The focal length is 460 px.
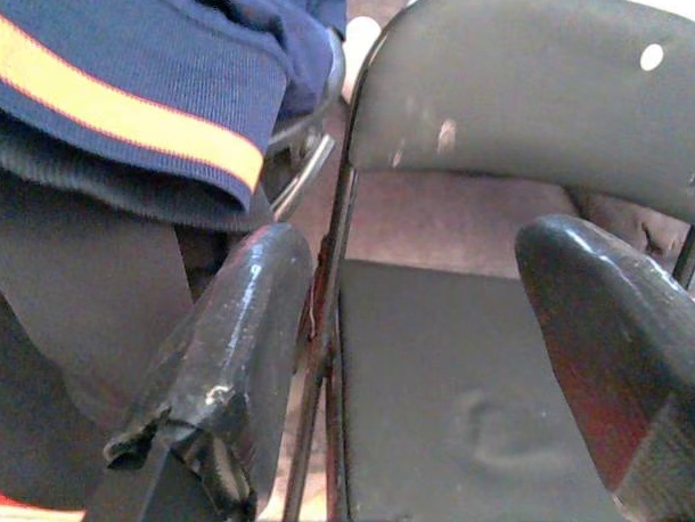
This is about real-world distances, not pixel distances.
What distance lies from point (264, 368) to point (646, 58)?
567mm

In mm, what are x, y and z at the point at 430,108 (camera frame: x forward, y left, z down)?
(466, -84, -154)

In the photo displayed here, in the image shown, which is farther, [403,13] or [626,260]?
[403,13]

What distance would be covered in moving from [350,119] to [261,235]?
40.9 cm

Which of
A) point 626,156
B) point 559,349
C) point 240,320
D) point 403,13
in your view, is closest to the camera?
point 240,320

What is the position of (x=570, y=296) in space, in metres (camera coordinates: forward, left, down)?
(0.083, -0.040, 0.006)

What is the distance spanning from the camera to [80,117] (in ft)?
0.345

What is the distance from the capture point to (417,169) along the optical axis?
0.496 m

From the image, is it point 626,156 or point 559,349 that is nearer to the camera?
point 559,349

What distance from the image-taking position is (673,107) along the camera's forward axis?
50.0 centimetres

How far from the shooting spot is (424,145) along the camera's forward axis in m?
0.482

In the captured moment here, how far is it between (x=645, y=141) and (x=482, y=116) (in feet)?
0.642

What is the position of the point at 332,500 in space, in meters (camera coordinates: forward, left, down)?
(0.440, 0.015, 0.227)

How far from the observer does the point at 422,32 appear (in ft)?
1.445

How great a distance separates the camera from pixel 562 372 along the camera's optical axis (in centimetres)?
8.9

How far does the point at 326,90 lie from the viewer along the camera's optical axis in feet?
0.787

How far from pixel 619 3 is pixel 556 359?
1.702 feet

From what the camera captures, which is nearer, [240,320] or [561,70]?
[240,320]

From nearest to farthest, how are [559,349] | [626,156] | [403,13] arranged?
1. [559,349]
2. [403,13]
3. [626,156]

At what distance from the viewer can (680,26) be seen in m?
0.474

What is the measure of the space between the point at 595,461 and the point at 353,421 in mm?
428

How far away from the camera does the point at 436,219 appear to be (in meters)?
0.731

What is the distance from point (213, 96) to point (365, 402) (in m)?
0.422
